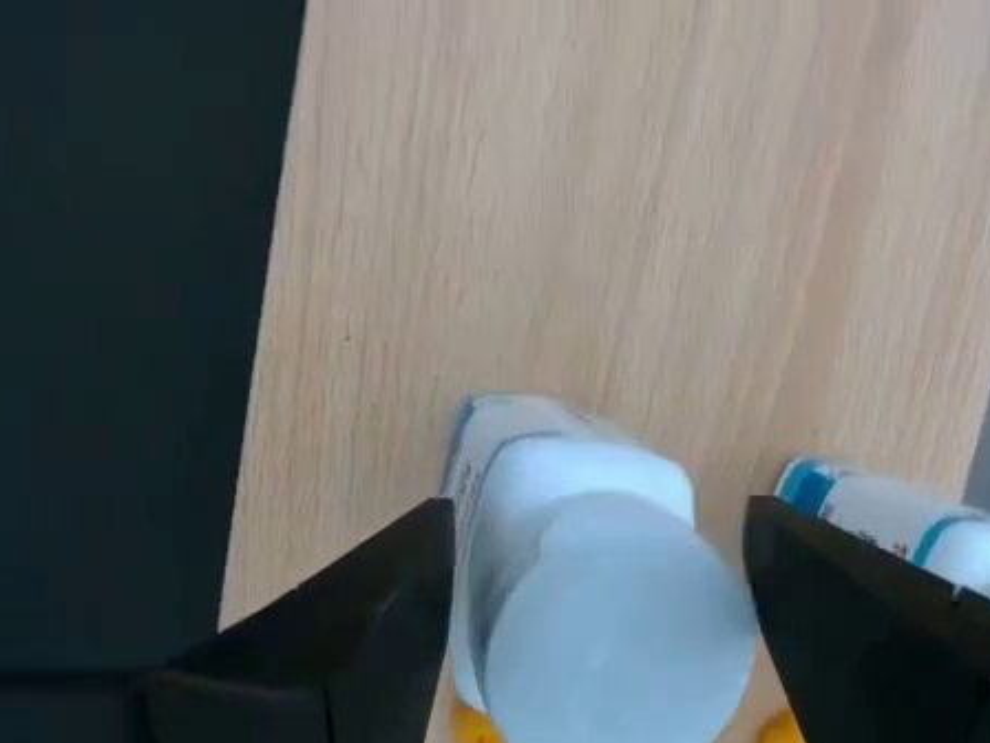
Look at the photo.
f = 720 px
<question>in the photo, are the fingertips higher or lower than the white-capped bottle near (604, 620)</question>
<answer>higher</answer>
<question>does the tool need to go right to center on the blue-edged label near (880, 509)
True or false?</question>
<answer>true</answer>
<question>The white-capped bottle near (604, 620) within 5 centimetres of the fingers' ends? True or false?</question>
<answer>true</answer>
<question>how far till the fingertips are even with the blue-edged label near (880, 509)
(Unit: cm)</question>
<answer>4.2 centimetres</answer>
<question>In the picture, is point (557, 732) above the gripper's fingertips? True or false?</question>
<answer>false</answer>
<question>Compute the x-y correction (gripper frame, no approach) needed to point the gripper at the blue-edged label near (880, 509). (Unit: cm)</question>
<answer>6.6 centimetres right; 2.1 centimetres down</answer>
